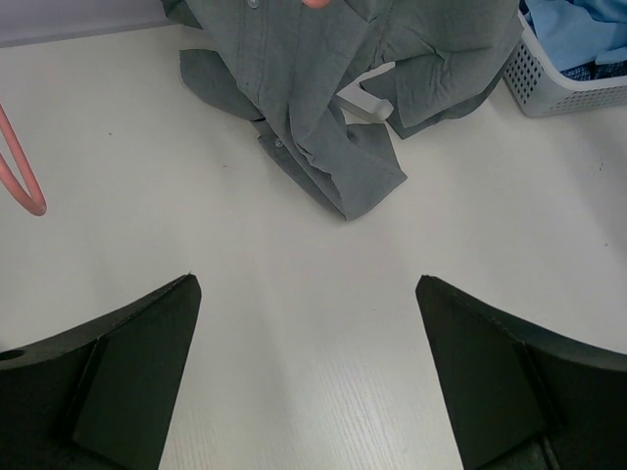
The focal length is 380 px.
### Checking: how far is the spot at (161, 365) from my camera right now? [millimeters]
113 mm

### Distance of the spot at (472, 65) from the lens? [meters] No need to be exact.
0.35 m

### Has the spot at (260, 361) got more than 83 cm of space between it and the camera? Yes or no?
no

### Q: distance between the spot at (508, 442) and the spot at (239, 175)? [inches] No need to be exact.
18 in

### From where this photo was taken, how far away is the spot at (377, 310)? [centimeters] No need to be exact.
44 cm

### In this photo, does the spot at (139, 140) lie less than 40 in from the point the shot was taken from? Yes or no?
yes

